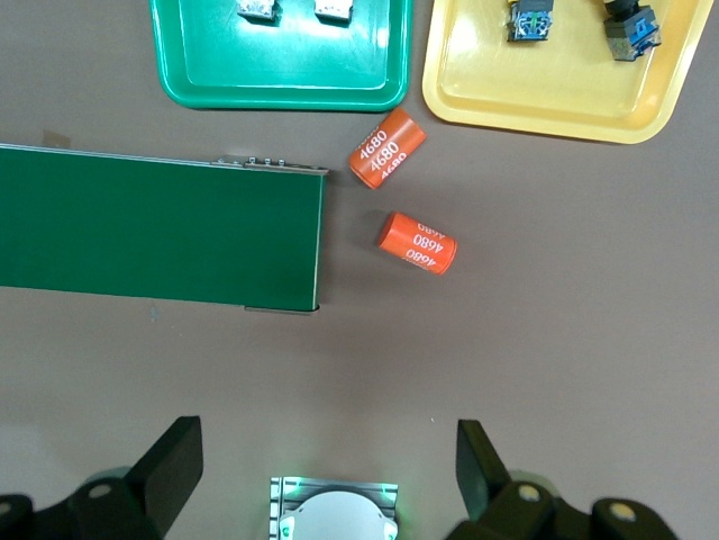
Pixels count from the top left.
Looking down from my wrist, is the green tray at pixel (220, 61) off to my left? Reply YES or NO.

YES

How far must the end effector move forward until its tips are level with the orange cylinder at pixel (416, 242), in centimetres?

Approximately 33.4 cm

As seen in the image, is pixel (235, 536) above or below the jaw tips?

Below

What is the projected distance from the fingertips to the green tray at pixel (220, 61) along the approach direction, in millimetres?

Approximately 320 mm

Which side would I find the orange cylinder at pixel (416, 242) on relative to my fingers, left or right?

Right

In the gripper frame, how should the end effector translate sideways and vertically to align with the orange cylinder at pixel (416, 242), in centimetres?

7.4 cm right and 5.4 cm up

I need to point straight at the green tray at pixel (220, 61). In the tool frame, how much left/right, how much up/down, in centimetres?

13.5 cm left and 24.5 cm up

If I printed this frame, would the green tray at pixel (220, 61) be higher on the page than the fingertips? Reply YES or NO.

YES

